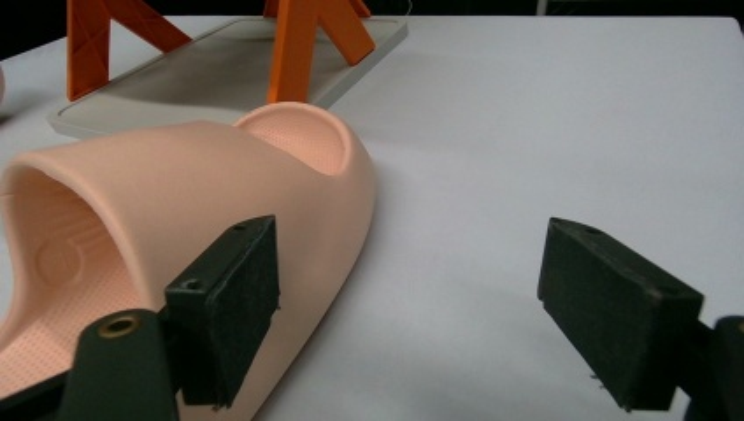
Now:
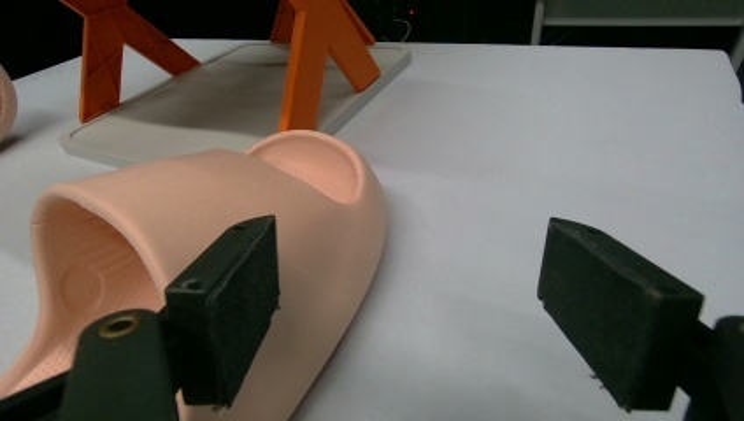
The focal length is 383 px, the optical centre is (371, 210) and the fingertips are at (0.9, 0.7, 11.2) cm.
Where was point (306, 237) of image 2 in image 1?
[289, 209]
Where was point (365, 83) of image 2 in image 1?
[359, 56]
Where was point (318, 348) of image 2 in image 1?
[302, 322]
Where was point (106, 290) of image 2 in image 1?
[85, 264]
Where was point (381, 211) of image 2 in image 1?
[370, 184]
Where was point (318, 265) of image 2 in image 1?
[301, 238]
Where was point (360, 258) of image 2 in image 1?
[346, 232]
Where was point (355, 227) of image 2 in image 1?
[341, 199]
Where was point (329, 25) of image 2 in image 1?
out of view
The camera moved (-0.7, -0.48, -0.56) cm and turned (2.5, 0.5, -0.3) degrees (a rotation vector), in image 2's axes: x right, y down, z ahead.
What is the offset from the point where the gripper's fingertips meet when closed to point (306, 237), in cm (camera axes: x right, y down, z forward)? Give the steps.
Same point in image 1: (289, 209)
Lens distortion: small
Corrected for the turn = (289, 209) rotated by (-2.5, -0.5, 0.3) degrees = (285, 225)
Shift in x = 285 - 306 = -21 px
Pixels from centre = 285 - 371 = -86 px
Depth = (focal length * move right - pixels from centre * move ahead) / shift = (383 * (-0.7) - (-86) * (-0.56)) / (-21) = (-268.1 - 48.16) / (-21) = -316.26 / (-21) = 15.1 cm
Right of the camera = (x - centre x) * depth / focal length = (306 - 371) * 15.1 / 383 = -2.6 cm
Down from the camera = (y - centre y) * depth / focal length = (237 - 210) * 15.1 / 383 = 1.1 cm
From the fingertips = (right, down, depth) - fingertips = (-2.6, 1.1, 15.1) - (0.9, 0.7, 11.2) = (-3.5, 0.4, 3.9) cm
Between the fingers? no
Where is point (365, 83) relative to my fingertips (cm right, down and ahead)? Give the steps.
Same point in image 1: (359, 56)
Lens distortion: small
Corrected for the turn = (359, 56) rotated by (-2.5, -0.5, 0.3) degrees = (357, 75)
Shift in x = 357 - 365 = -8 px, too small to triangulate
Depth: about 32.1 cm
Right of the camera = (x - centre x) * depth / focal length = (365 - 371) * 32.1 / 383 = -0.5 cm
Down from the camera = (y - centre y) * depth / focal length = (83 - 210) * 32.1 / 383 = -10.6 cm
From the fingertips = (right, down, depth) - fingertips = (-0.5, -10.6, 32.1) - (0.9, 0.7, 11.2) = (-1.4, -11.3, 20.9) cm
Between the fingers? no
